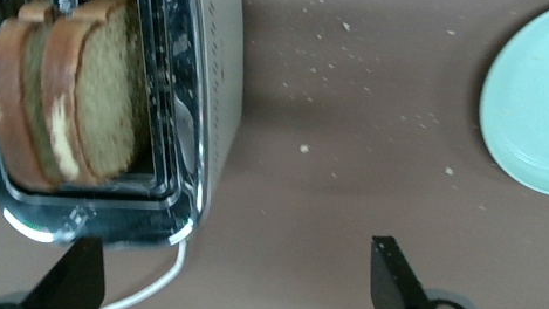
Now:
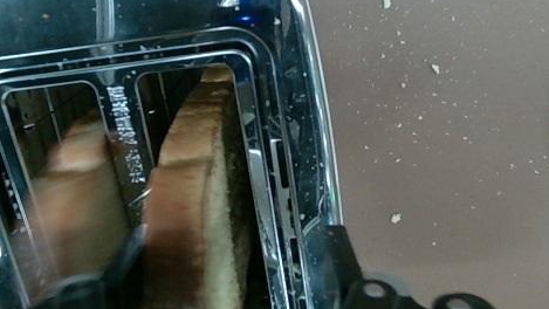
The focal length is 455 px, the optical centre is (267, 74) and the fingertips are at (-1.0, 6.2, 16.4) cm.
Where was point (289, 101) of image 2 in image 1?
out of view
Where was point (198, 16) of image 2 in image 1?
out of view
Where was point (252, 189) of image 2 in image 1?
[143, 57]
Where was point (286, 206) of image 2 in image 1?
[163, 68]
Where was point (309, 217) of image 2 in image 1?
[179, 78]
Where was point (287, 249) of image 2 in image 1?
[164, 102]
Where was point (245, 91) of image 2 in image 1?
out of view
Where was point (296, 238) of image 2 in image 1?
[169, 92]
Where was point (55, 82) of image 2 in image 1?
out of view
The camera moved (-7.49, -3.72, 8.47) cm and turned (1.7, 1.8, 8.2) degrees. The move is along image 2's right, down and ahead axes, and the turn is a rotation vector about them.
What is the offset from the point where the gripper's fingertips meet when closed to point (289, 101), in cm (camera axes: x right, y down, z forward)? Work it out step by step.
Match in image 1: out of view, so can't triangulate
Depth by eye ~ 16.7 cm
Right of the camera = (x - centre x) * depth / focal length = (289 - 267) * 16.7 / 455 = 0.8 cm
Down from the camera = (y - centre y) * depth / focal length = (101 - 74) * 16.7 / 455 = 1.0 cm
Offset = (right, down, depth) - fingertips = (0.8, 1.0, 16.7) - (-1.0, 6.2, 16.4) = (1.8, -5.2, 0.3) cm
Would closing now pinch that exact spot? no
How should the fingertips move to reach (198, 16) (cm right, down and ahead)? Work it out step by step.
Match in image 1: out of view, so can't triangulate
Depth by eye ~ 15.7 cm
Right of the camera = (x - centre x) * depth / focal length = (198 - 267) * 15.7 / 455 = -2.4 cm
Down from the camera = (y - centre y) * depth / focal length = (16 - 74) * 15.7 / 455 = -2.0 cm
Offset = (right, down, depth) - fingertips = (-2.4, -2.0, 15.7) - (-1.0, 6.2, 16.4) = (-1.4, -8.2, -0.7) cm
Would closing now pinch that exact spot? no
